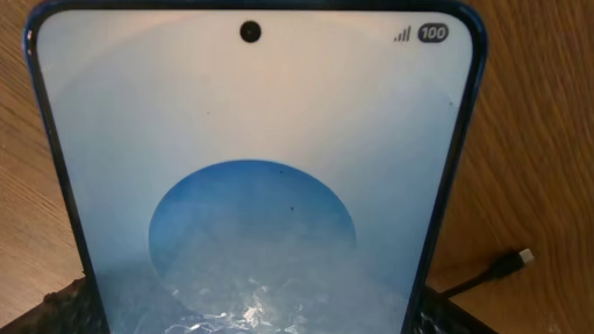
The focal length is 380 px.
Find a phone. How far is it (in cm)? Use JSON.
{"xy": [255, 116], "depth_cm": 6.5}
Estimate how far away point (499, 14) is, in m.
0.149
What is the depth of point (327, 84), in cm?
6.2
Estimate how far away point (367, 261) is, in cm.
8.0
